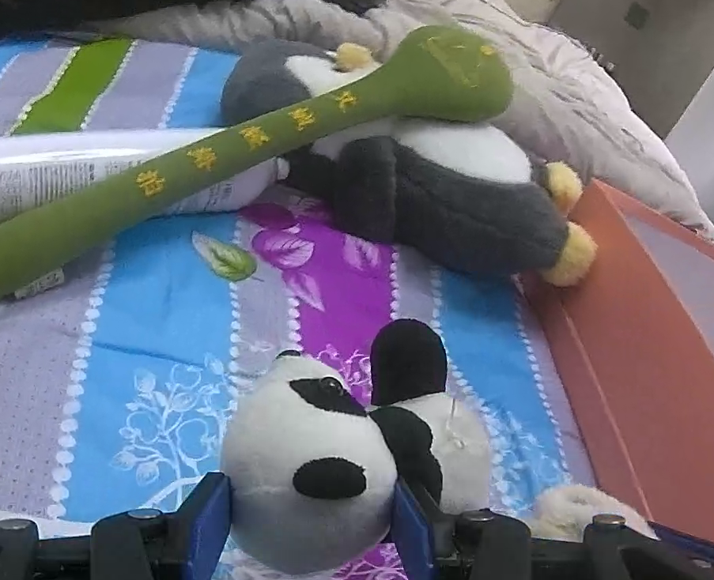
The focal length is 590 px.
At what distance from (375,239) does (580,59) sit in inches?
44.83

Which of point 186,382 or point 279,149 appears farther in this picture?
point 279,149

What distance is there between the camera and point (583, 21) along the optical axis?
1.98 m

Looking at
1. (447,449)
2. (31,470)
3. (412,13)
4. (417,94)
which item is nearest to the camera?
(447,449)

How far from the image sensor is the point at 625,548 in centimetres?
8.7

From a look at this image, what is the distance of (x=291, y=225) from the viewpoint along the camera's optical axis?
16.92 inches

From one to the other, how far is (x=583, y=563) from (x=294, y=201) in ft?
1.29

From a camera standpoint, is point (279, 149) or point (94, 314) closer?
point (94, 314)

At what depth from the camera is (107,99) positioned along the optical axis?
448 millimetres

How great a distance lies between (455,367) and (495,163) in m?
0.16

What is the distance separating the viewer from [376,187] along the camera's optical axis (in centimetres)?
42.8

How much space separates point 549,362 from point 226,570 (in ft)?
1.02

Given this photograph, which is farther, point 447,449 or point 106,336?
point 106,336

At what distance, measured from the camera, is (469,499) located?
181mm

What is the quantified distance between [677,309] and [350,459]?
30.2 centimetres

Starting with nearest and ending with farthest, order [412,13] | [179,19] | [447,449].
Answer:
[447,449]
[179,19]
[412,13]

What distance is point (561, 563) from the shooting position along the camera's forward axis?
92 millimetres

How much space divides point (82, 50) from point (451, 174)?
359 mm

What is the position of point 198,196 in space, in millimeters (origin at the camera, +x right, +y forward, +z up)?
(-101, 373, 62)

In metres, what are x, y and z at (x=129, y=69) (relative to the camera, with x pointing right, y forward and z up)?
(-0.209, 0.503, 0.212)

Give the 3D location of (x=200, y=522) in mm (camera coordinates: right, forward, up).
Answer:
(-30, 104, -44)

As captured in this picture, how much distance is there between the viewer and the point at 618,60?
6.875 ft

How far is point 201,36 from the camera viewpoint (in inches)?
22.48
